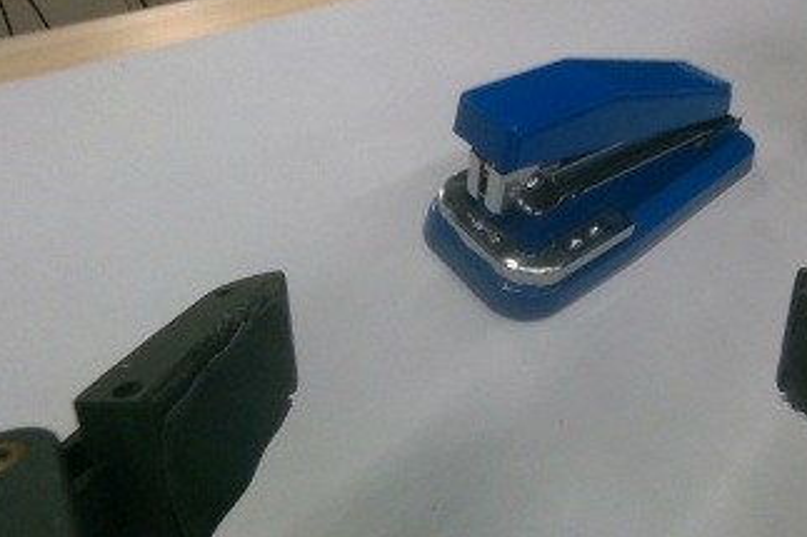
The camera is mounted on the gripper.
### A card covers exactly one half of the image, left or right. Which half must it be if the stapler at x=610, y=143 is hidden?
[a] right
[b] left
[a] right

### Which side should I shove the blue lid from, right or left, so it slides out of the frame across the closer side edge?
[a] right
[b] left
[b] left

